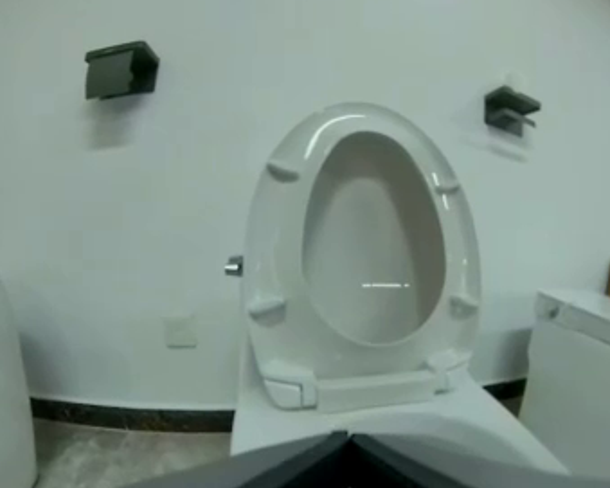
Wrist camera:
### The point at column 445, row 213 to the point at column 448, row 406, how far?
A: 117 millimeters
B: 184 millimeters
C: 75 millimeters
D: 288 millimeters
D

### Less than 140 millimeters between the lens and the point at column 448, row 406?
A: No
B: Yes
A

### Depth estimate for the point at column 427, row 427, please.
A: 90 millimeters
B: 160 millimeters
C: 285 millimeters
C

### Estimate the real-world distance between the point at column 394, row 60 and the point at column 582, row 326.
A: 594 millimeters
B: 1368 millimeters
C: 391 millimeters
D: 901 millimeters
D

### I'd like the distance from the camera to the point at column 213, row 431.
A: 344 millimeters
B: 168 millimeters
C: 82 millimeters
D: 705 millimeters
D

### Estimate the real-world distance between the point at column 213, row 431 and the point at column 479, row 310.
A: 822 millimeters
B: 436 millimeters
C: 1548 millimeters
A

### At what distance from the camera does the point at column 582, row 326 appear?
A: 885 millimeters
B: 3131 millimeters
C: 470 millimeters
D: 1664 millimeters
C

